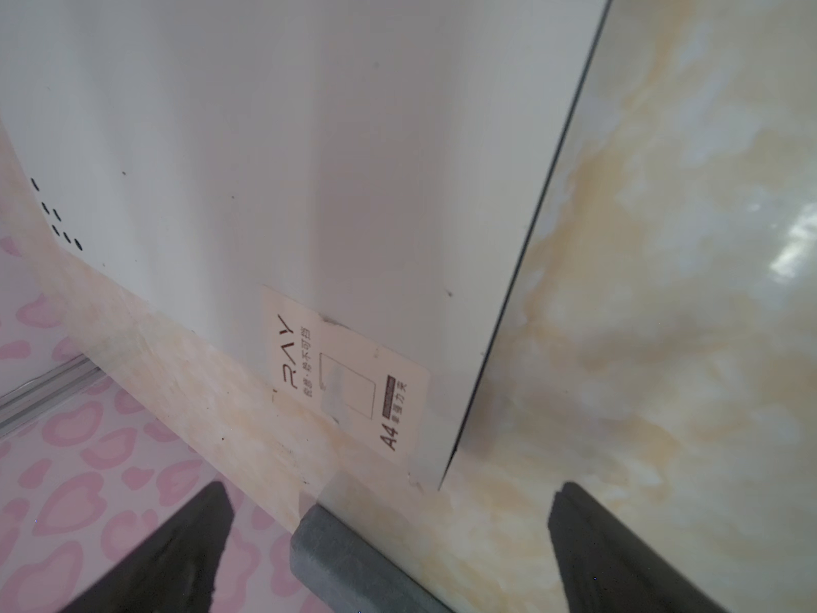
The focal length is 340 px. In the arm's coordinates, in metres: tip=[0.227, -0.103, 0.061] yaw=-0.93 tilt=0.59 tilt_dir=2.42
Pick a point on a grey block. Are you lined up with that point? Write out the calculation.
Grey block: pixel (353, 578)
Where the gripper would land: (444, 408)
Error right in the picture: about -0.050 m
Error up in the picture: about -0.192 m
Picture right, in the arm's axes = (cos(yaw), sin(yaw)) = (cos(-0.93), sin(-0.93)) = (0.598, -0.802)
Picture up, in the arm's axes = (-sin(yaw), cos(yaw)) = (0.802, 0.598)
Move = error right * picture right + error up * picture up = -0.050 * (0.598, -0.802) + (-0.192) * (0.802, 0.598) = (-0.184, -0.075) m
Target = tip + move = (0.227, -0.103) + (-0.184, -0.075) = (0.043, -0.178) m
Length of the move = sqrt((-0.184)^2 + (-0.075)^2) = 0.199 m
Lined up (within 0.02 m)? 0.199 >= 0.02, so no
